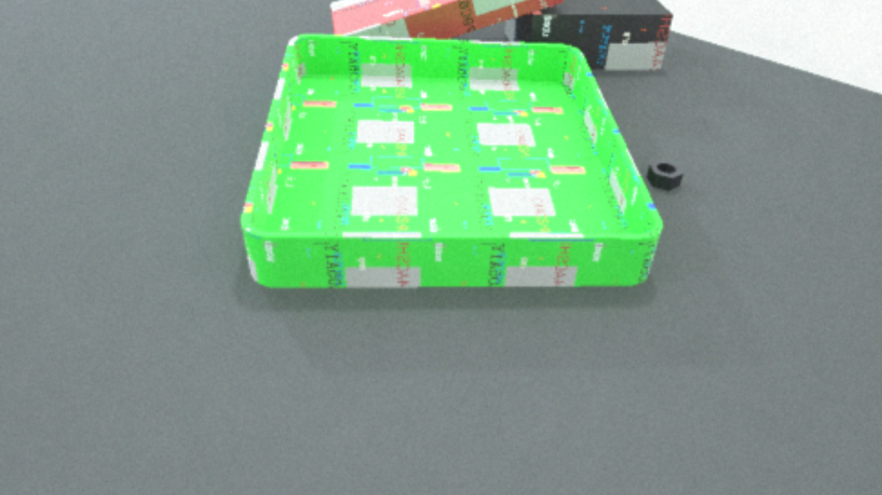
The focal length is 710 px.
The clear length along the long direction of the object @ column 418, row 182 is 19.4 centimeters.
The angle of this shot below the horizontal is 38 degrees.
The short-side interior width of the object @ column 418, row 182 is 16.9 centimeters.
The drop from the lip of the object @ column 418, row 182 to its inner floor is 2.3 centimeters.
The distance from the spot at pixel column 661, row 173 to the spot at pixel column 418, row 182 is 12.7 centimeters.
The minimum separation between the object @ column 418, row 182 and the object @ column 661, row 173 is 2.0 centimeters.
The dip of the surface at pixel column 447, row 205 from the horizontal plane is 0 degrees.
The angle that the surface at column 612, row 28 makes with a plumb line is 0 degrees.
